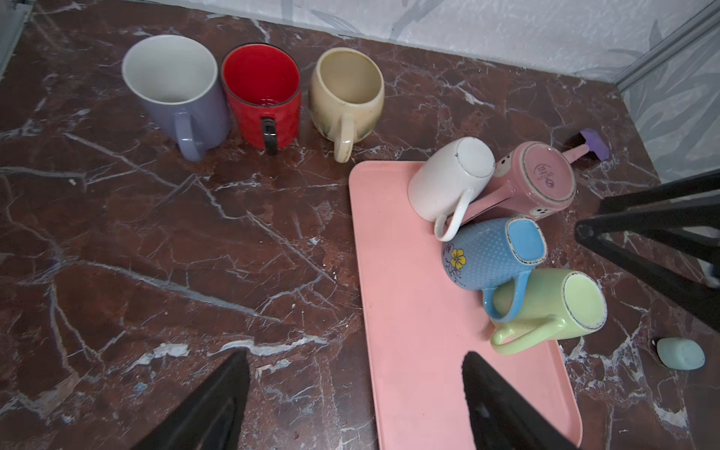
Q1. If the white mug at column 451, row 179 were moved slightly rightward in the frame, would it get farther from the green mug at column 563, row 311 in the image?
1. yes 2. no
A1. 2.

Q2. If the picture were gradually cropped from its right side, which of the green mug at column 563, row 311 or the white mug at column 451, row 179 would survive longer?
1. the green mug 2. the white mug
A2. 2.

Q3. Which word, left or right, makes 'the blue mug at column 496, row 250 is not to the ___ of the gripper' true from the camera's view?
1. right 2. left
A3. 2.

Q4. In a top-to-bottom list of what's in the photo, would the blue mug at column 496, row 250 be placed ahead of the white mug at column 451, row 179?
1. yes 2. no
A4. 2.

